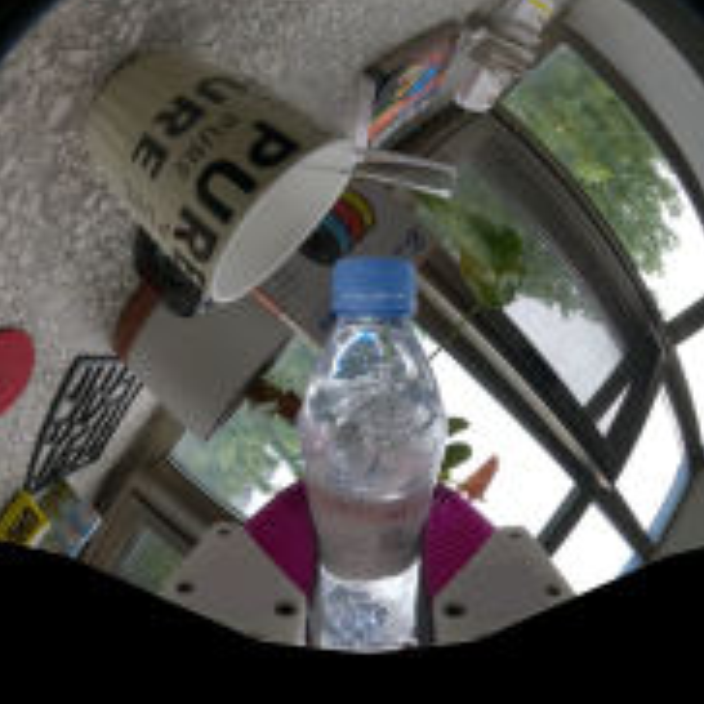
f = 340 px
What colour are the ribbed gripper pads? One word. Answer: Purple
Could you work out the distance between the large white paper cup located at (210, 160) and point (624, 388)? Tell me briefly. Answer: approx 1.24 m
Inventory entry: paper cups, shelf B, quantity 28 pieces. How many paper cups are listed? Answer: The inventory lists 28 paper cups.
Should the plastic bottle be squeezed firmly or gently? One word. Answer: Gently
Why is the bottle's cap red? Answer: The bottle's cap is blue, not red.
Need depth of the large white paper cup located at (210, 160) from the camera. Tell me briefly. Answer: About 0.09 m from the camera.
